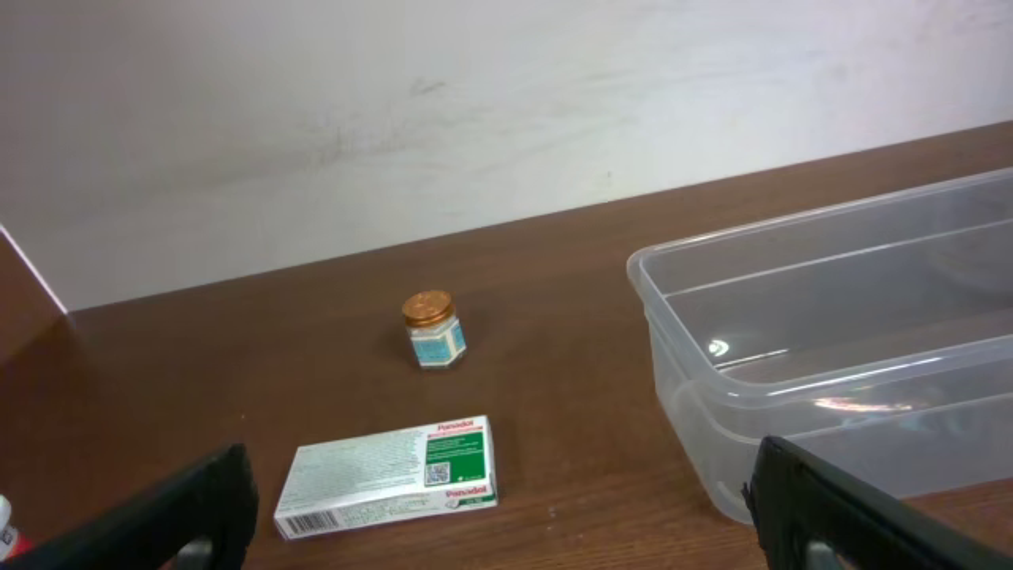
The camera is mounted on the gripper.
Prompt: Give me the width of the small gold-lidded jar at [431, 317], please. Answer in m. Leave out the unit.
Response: 0.039

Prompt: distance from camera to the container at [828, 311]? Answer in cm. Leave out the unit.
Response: 32.1

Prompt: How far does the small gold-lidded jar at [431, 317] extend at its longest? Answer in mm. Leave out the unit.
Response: 59

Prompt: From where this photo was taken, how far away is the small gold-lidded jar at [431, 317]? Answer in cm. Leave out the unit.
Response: 38.7

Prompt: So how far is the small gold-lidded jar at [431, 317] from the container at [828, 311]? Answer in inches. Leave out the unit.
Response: 10.5

